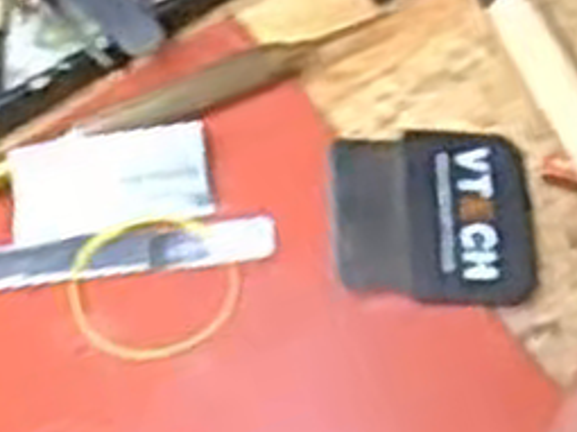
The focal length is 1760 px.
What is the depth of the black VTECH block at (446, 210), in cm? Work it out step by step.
Edges: (331, 220), (534, 220)
Real size ~ 4.1 cm
Size in the image = 534 - 331 = 203 px
Distance from the camera = focal length * real size / size in the image = 1760 * 4.1 / 203 = 35.5 cm
